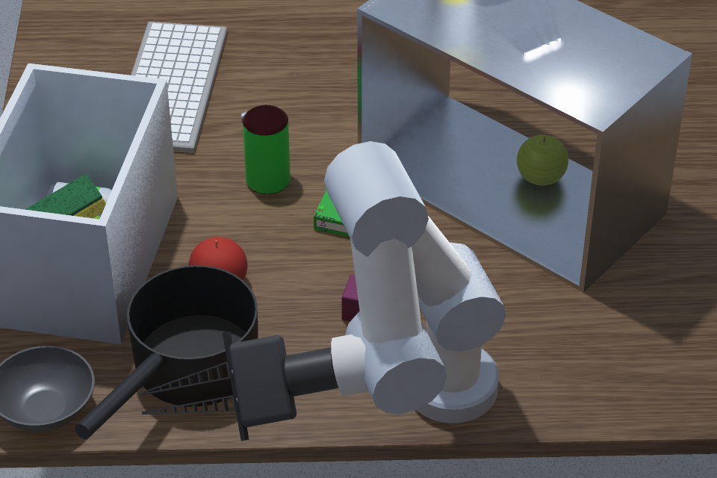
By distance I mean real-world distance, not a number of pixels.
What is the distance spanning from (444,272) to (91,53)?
96.2 centimetres

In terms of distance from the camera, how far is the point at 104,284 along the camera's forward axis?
2369mm

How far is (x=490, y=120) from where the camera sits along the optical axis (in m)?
2.77

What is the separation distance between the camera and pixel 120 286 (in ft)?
7.89

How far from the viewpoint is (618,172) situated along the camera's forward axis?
2415mm

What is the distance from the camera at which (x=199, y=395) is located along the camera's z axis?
235.1 cm

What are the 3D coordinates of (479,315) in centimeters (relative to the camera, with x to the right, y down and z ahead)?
(14.8, 9.4, 222.5)

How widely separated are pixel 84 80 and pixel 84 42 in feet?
1.37

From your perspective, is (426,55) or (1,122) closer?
(1,122)

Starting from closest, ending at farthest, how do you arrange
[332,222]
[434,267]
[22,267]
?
[434,267] < [22,267] < [332,222]

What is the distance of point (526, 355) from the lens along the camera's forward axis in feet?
7.97

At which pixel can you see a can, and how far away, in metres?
(267, 149), 2.597 metres

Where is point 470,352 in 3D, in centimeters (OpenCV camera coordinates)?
(14.2, 14.3, 229.3)

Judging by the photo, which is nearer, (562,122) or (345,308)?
(345,308)

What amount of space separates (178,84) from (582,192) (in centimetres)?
65.5

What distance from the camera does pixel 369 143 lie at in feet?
6.91

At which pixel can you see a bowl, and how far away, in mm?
(44, 388), 2384 mm

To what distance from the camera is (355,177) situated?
2072 mm

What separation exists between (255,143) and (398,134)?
0.26m
